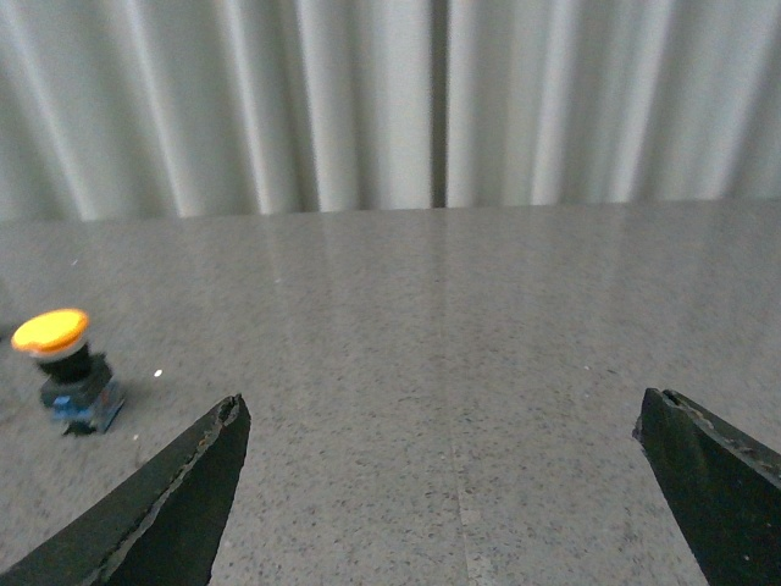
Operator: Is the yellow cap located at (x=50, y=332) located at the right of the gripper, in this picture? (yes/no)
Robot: no
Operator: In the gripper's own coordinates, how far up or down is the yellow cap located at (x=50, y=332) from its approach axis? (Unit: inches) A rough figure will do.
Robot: down by 3 inches
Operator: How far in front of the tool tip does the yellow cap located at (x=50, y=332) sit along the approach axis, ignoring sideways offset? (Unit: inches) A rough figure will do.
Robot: about 6 inches
